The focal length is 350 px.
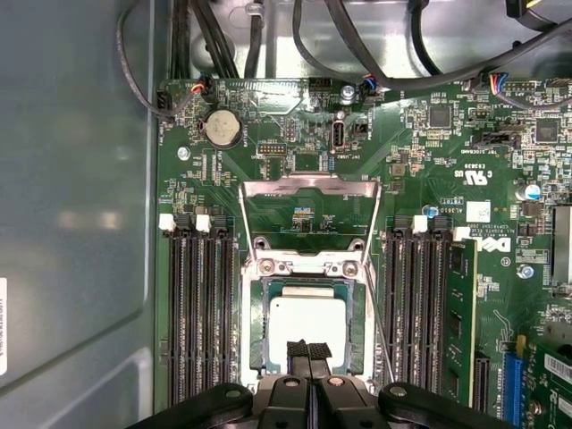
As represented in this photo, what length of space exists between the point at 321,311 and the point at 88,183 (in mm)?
131

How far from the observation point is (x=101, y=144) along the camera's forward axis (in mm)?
158

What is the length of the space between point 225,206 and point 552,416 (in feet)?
0.631

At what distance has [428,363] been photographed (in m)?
0.197

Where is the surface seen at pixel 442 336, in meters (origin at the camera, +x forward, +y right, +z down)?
(0.195, 0.087, 0.065)

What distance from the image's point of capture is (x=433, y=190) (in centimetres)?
19.8

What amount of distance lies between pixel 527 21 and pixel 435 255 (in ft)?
0.422

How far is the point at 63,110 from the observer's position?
13.2 centimetres

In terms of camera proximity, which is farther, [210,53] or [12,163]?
[210,53]

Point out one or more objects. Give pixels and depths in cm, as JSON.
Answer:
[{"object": "green motherboard", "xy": [296, 134], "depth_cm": 20.3}, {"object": "grey case wall", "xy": [71, 178], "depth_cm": 13.8}, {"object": "dull silver-grey cpu", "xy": [303, 315], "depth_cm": 19.5}, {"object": "silvery cpu cover", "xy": [308, 185], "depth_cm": 19.8}]

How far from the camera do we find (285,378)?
0.362 ft

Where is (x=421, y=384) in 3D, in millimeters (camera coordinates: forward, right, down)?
(199, 77, 94)

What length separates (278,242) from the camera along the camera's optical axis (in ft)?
0.671

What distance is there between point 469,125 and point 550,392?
0.458 feet

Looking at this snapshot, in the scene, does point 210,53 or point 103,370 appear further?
point 210,53

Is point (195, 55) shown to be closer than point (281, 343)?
No

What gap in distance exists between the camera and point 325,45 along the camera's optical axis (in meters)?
0.216

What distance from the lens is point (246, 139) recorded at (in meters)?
0.205
